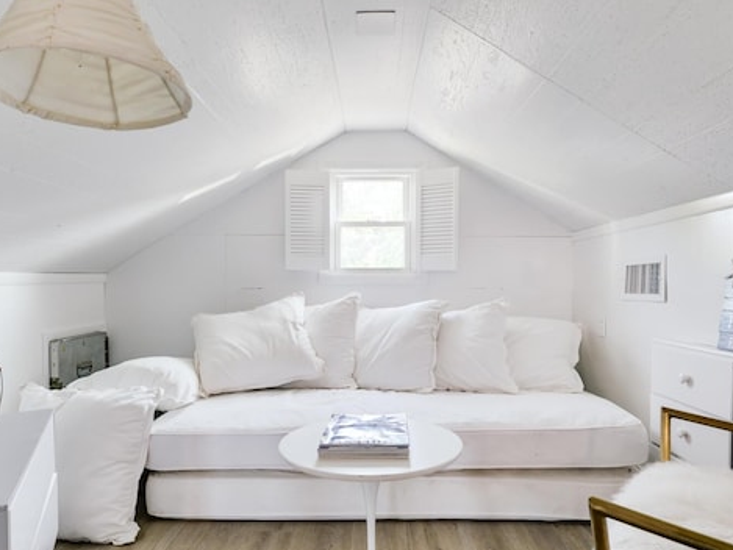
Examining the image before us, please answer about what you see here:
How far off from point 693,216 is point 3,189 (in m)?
2.71

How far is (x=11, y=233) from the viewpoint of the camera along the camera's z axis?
2.17 meters

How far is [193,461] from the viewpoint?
2.30 m

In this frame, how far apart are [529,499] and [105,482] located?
71.3 inches

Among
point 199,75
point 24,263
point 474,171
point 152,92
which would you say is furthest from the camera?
point 474,171

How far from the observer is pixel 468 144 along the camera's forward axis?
118 inches

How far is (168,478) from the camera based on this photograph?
232 centimetres

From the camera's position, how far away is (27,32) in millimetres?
758

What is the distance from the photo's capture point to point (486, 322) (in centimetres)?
297

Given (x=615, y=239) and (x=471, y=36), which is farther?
(x=615, y=239)

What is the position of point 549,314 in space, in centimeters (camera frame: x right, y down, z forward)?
(123, 27, 352)

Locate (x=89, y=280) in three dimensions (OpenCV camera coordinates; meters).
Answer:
(-1.77, 0.04, 3.33)

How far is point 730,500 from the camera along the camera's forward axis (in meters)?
1.28

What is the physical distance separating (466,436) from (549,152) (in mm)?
1378

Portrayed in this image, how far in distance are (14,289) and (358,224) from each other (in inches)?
79.0

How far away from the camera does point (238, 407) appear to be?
2531 millimetres

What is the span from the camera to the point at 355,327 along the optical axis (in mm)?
3115

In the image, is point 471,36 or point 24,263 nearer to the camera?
point 471,36

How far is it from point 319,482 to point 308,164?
2.10 metres

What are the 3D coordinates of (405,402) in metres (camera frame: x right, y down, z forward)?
(0.20, 0.65, 2.63)

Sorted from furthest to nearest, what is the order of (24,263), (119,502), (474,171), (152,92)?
(474,171) → (24,263) → (119,502) → (152,92)

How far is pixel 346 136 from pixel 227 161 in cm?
109

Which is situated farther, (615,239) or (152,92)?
(615,239)
